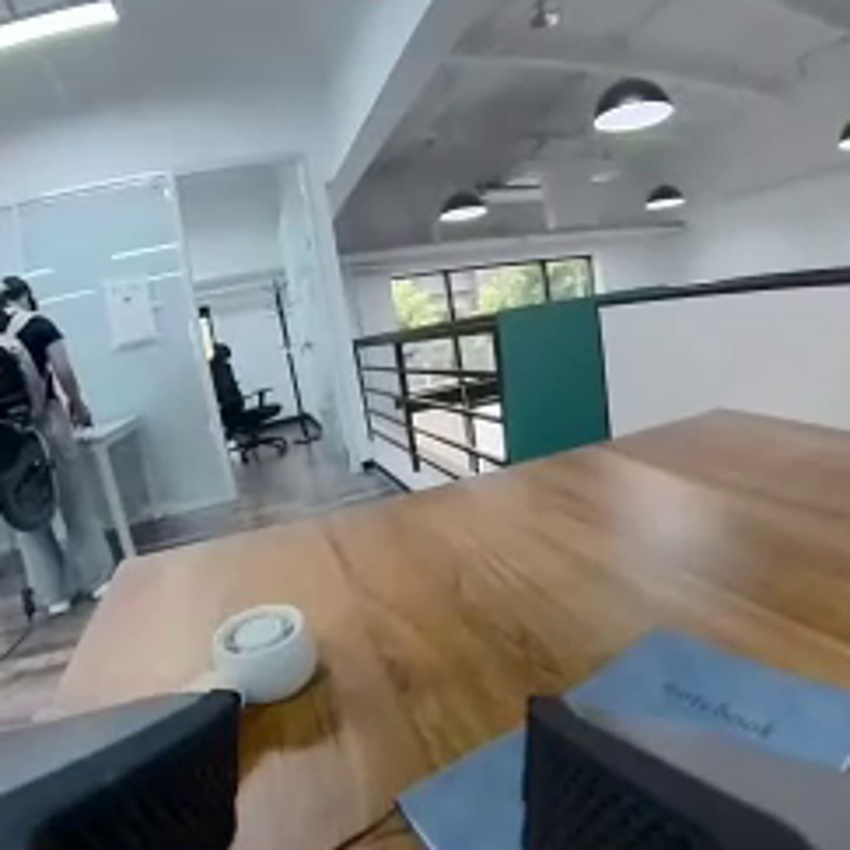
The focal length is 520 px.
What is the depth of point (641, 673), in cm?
29.5
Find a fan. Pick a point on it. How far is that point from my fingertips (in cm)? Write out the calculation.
Where the fingertips would meet: at (362, 686), depth ≈ 10.7 cm
Fan: at (260, 648), depth ≈ 33.6 cm
Forward = object depth - fingertip depth = 33.6 - 10.7 = 22.9 cm
Right of the fingertips ≈ -8.4 cm
Down from the fingertips ≈ 8.9 cm
Total distance = √(forward² + right² + down²) = √(22.9² + (-8.4)² + 8.9²) = 26.0 cm
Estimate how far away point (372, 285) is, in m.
5.729
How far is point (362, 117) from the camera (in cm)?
264.4
